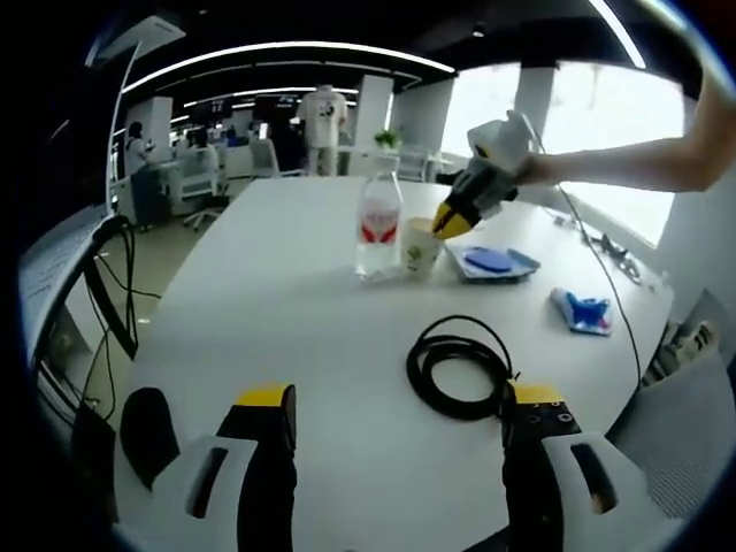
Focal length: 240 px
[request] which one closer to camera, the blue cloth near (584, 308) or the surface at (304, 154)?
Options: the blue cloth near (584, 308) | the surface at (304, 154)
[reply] the blue cloth near (584, 308)
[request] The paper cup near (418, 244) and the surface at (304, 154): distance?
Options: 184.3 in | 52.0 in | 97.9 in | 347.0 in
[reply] 97.9 in
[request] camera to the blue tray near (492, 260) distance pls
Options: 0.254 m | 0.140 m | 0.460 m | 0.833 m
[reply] 0.460 m
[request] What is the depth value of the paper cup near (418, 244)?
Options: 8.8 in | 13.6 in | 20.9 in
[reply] 13.6 in
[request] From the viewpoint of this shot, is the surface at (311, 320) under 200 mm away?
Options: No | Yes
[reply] No
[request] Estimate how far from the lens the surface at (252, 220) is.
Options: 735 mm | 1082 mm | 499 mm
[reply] 499 mm
